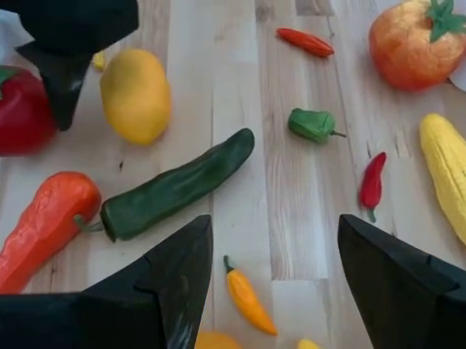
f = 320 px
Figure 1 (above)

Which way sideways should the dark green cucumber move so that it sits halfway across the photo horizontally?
right
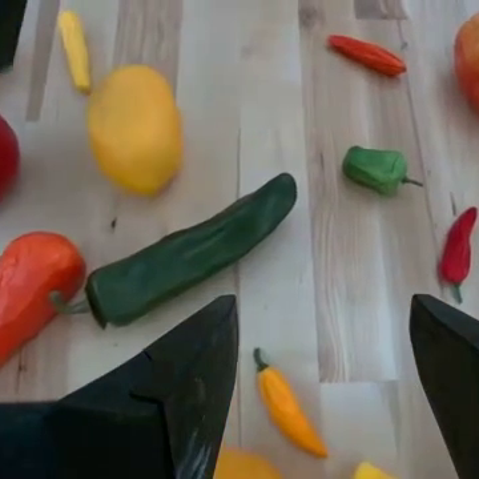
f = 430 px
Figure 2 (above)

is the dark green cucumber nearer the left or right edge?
left
